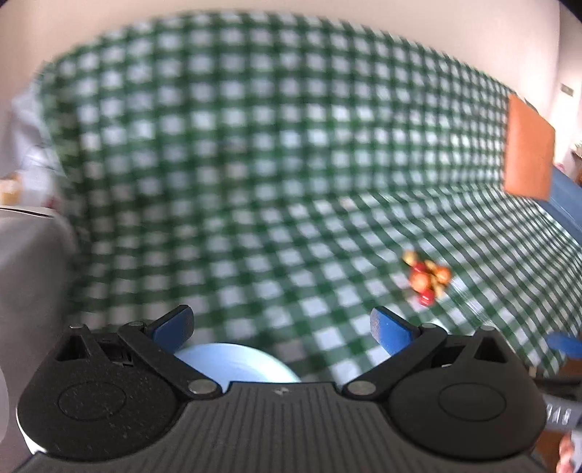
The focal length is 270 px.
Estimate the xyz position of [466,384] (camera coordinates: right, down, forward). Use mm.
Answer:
(48, 37, 52)

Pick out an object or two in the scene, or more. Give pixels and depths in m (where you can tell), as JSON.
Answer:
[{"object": "light blue plate", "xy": [236, 364], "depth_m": 0.309}, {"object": "orange cushion", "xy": [529, 146]}, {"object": "green checked cloth", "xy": [254, 182], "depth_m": 0.547}]

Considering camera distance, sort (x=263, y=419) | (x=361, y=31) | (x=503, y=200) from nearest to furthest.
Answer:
(x=263, y=419)
(x=361, y=31)
(x=503, y=200)

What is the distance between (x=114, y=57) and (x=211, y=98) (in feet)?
0.73

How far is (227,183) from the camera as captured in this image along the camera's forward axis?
531mm

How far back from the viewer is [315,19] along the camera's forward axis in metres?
0.43

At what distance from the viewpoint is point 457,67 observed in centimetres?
55.5

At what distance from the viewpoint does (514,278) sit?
455 millimetres

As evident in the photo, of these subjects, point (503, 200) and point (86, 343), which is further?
point (503, 200)

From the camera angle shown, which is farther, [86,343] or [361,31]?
[361,31]

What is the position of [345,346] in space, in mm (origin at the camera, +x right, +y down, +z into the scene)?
(87, 144, 351)

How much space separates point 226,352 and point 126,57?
535mm

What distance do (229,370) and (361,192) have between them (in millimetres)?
493

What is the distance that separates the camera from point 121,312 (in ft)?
1.15

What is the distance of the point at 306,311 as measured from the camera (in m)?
0.39

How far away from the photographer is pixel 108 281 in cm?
38.8

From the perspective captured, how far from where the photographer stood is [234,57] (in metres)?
0.42

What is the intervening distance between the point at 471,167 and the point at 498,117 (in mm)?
280
